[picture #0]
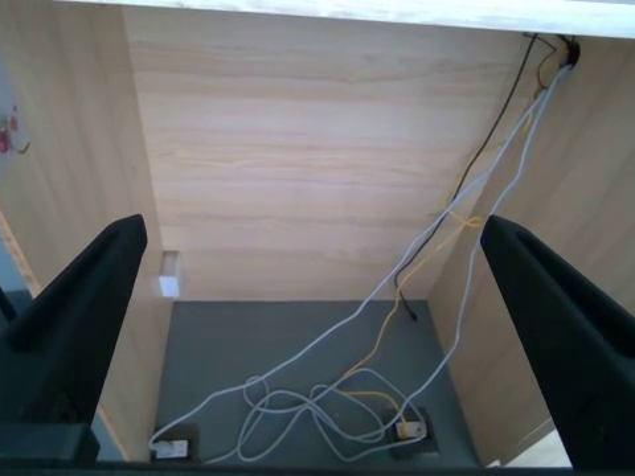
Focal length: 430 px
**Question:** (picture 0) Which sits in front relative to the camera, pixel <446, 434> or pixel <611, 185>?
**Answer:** pixel <611, 185>

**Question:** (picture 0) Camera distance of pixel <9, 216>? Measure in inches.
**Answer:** 13.9 inches

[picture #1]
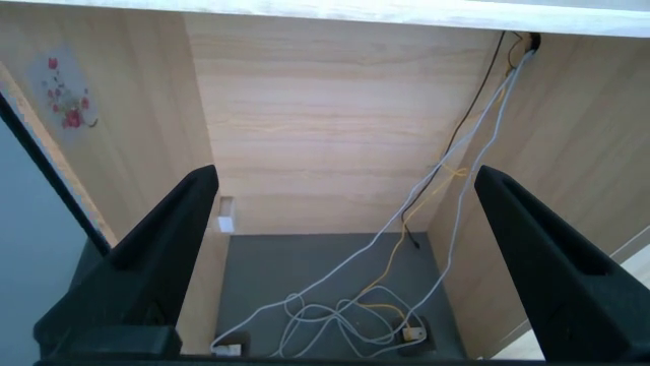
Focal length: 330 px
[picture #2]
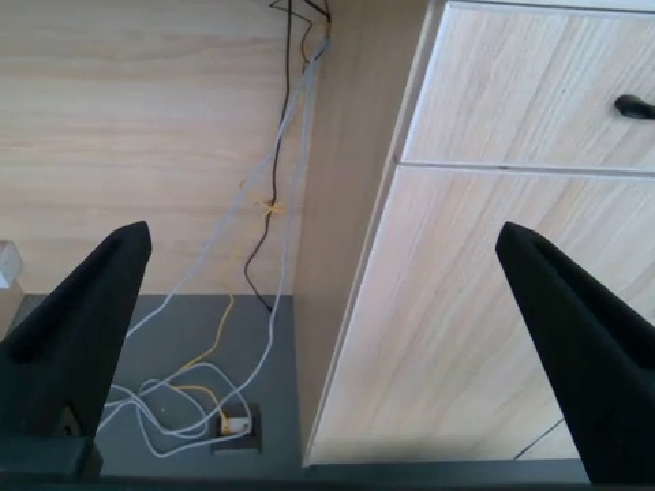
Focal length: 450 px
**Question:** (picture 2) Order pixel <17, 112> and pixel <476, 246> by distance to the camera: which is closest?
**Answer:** pixel <476, 246>

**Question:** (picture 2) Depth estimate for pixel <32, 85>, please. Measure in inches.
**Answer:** 30.6 inches

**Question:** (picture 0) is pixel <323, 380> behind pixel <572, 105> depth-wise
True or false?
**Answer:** true

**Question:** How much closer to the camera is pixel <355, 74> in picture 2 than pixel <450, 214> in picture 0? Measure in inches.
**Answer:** 20.1 inches

